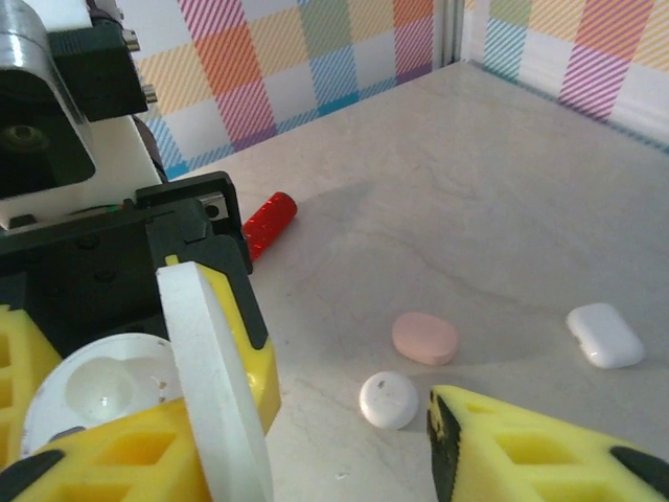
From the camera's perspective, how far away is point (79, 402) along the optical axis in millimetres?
97

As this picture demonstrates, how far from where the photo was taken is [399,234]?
0.497 meters

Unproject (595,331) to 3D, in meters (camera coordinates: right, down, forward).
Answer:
(0.232, 0.069, 0.356)

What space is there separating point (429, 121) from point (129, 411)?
641 millimetres

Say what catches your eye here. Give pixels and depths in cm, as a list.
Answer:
- pink oval case (425, 337): 37.2 cm
- lid (214, 388): 7.0 cm

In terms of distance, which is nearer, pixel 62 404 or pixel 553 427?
pixel 553 427

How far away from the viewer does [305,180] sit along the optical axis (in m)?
0.598

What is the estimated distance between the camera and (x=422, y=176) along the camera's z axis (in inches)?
22.19

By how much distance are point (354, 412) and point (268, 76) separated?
55.9 centimetres

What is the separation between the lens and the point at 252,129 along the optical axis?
73.3 centimetres

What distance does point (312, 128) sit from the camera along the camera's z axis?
27.30 inches

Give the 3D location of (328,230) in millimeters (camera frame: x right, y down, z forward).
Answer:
(-1, -28, 520)

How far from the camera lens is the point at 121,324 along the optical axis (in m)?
0.155

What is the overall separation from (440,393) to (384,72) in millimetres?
802

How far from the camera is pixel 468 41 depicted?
0.768 metres

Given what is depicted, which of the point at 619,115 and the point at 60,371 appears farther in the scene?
the point at 619,115

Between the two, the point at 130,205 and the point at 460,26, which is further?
the point at 460,26

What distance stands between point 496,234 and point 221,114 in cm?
48.2
